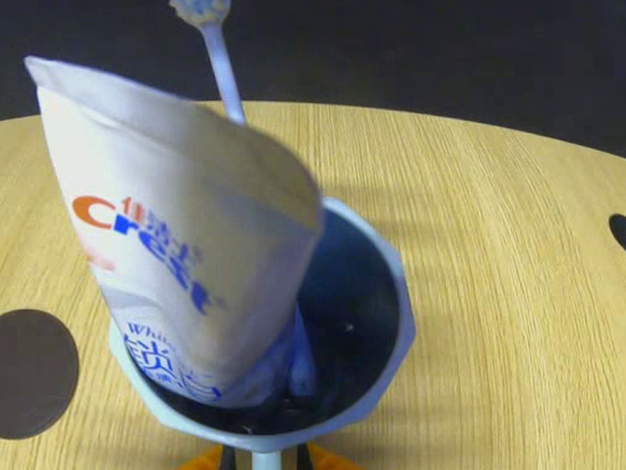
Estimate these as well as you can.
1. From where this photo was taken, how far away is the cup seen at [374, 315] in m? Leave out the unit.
0.110
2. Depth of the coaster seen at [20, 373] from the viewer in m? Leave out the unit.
0.161
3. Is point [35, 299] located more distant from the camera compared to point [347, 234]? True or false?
true
